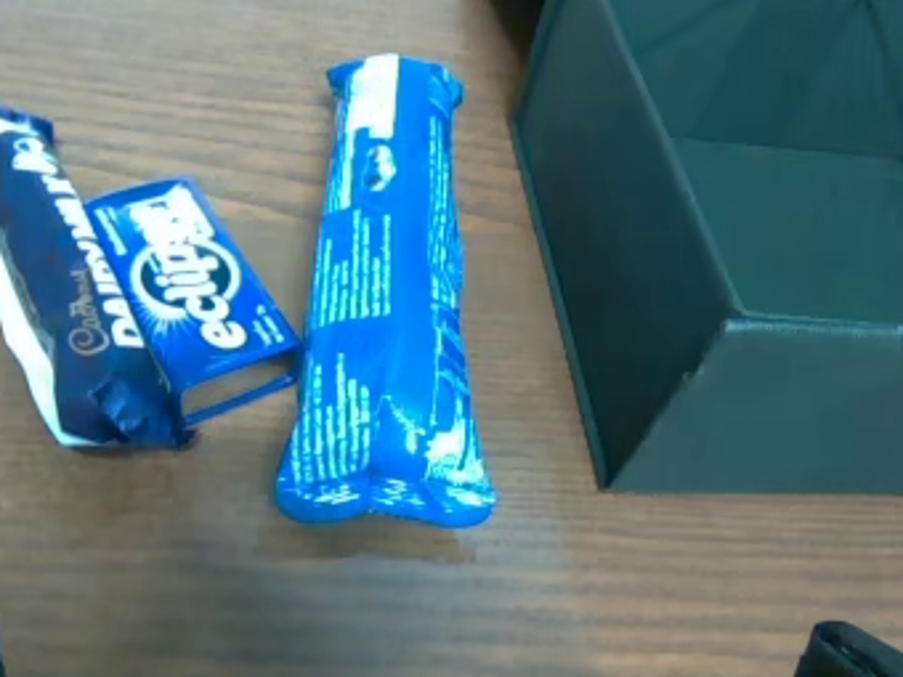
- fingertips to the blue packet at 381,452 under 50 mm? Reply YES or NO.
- NO.
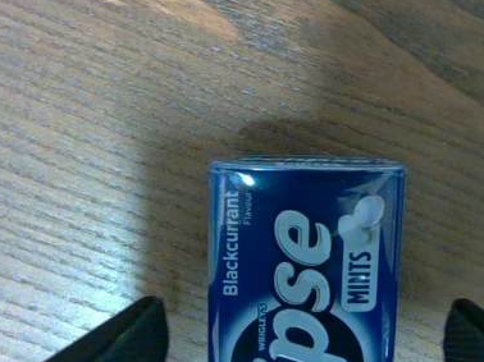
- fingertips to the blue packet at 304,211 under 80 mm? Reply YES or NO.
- YES.
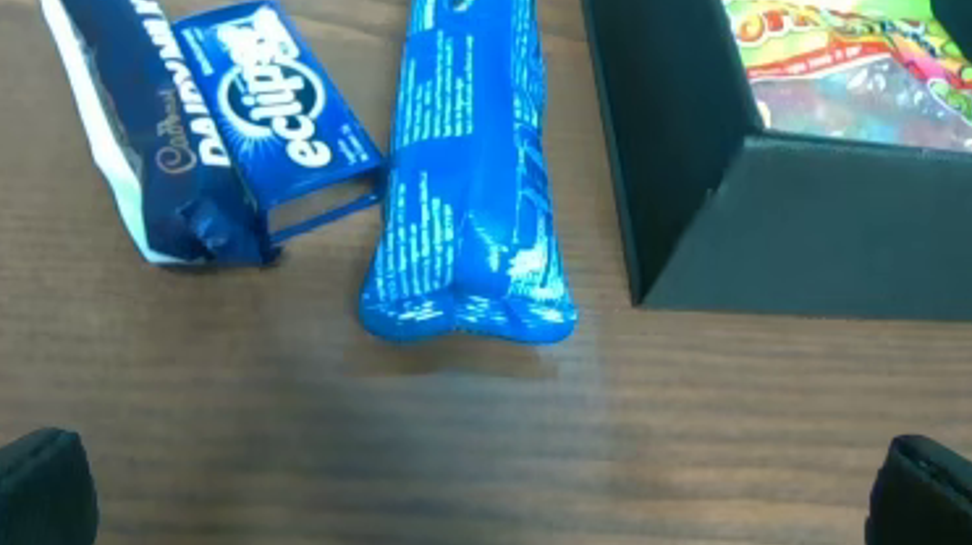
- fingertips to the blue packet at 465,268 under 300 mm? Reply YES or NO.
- YES.
